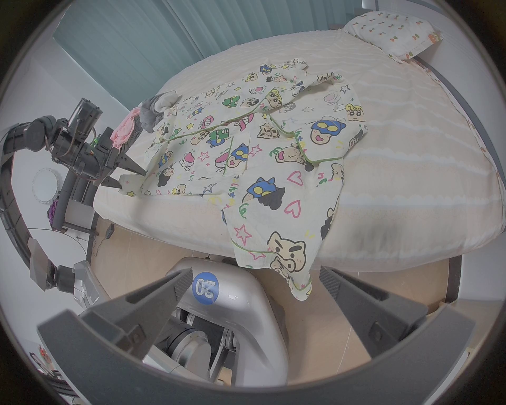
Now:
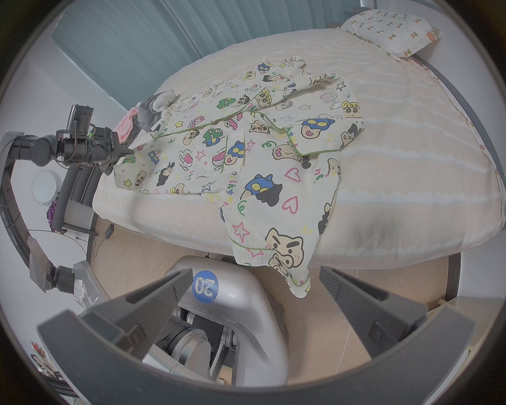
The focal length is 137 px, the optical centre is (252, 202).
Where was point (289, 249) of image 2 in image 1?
[291, 253]
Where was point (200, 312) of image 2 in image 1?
[200, 313]
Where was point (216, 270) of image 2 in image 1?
[217, 271]
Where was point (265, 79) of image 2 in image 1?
[268, 80]
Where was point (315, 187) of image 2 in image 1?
[318, 191]
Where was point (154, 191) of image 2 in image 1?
[155, 192]
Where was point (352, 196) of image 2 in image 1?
[355, 200]
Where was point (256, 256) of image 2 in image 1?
[257, 258]
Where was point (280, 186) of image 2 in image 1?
[282, 189]
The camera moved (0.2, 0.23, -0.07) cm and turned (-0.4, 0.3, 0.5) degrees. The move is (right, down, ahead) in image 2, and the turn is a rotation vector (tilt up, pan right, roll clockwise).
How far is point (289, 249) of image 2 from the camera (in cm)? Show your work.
Match in image 1: (291, 253)
Lens distortion: small
Corrected for the turn = (291, 253) rotated by (0.4, -0.3, -0.5) degrees = (291, 252)
Shift in y = 252 − 249 = 3 px, too small to triangulate
Depth ≈ 14.5 cm
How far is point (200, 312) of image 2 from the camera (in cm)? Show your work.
Match in image 1: (200, 313)
Lens distortion: too large to triangulate
Depth ≈ 33.1 cm
